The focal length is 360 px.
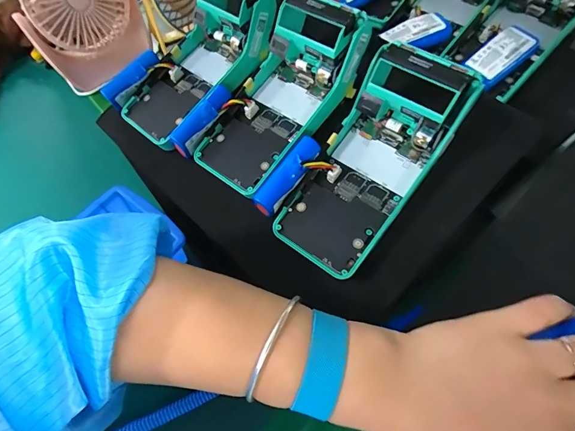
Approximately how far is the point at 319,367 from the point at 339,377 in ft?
0.04

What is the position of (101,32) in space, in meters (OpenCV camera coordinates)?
(-0.237, -0.232, 0.443)

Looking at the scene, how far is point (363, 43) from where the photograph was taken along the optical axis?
0.981ft

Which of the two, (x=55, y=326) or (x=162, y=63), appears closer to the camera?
(x=55, y=326)

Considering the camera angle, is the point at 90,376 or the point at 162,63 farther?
the point at 162,63

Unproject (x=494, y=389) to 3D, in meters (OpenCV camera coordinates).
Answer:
(0.102, 0.086, 0.186)

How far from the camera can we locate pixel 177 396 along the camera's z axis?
0.960ft

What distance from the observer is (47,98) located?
0.47 m

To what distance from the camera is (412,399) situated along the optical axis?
190 millimetres

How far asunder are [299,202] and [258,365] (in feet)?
0.46

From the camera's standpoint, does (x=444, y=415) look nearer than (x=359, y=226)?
Yes

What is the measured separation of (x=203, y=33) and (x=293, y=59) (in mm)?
115

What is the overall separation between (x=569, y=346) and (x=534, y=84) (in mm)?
282

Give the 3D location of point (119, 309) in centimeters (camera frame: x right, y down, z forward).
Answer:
(-8.0, 4.5, 16.7)

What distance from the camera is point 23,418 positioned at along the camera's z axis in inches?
6.34

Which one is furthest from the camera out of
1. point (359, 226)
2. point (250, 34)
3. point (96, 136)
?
point (96, 136)

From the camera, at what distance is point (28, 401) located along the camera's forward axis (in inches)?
6.31

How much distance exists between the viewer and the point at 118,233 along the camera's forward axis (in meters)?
0.20

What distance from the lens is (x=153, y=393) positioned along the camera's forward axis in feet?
0.95

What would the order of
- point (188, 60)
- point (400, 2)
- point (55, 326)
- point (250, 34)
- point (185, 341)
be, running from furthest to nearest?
point (400, 2) > point (188, 60) > point (250, 34) > point (185, 341) > point (55, 326)

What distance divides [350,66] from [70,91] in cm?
38.2

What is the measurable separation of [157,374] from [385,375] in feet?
0.40

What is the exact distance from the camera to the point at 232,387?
0.21m
